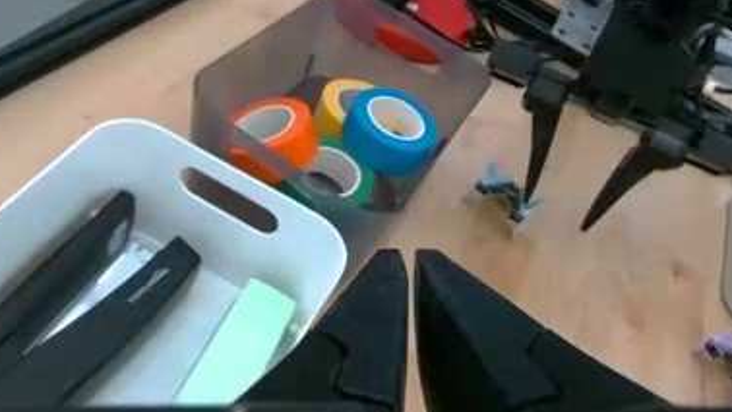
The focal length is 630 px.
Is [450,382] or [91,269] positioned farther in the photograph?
[91,269]

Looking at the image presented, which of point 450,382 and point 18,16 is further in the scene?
point 18,16

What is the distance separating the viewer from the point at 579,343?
1.402 ft

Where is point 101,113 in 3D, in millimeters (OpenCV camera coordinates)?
(-175, -62, 405)

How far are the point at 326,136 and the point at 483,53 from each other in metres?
0.259

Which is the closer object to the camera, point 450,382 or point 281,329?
point 450,382

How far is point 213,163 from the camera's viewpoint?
0.308 m

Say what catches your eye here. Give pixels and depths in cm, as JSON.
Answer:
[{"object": "pale green block", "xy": [231, 349], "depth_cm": 28.2}]

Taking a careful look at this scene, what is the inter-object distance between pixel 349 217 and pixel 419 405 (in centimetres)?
11.3

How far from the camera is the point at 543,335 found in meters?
0.075

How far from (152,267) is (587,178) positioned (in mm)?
389

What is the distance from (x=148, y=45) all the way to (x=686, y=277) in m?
0.459

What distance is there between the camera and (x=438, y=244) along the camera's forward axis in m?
0.441

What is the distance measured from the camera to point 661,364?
441 mm

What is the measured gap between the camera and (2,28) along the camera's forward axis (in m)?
1.580

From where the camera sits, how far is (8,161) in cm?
35.8

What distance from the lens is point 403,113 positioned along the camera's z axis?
1.420 ft

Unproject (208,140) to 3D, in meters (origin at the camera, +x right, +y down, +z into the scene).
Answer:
(-0.088, -0.037, 0.343)
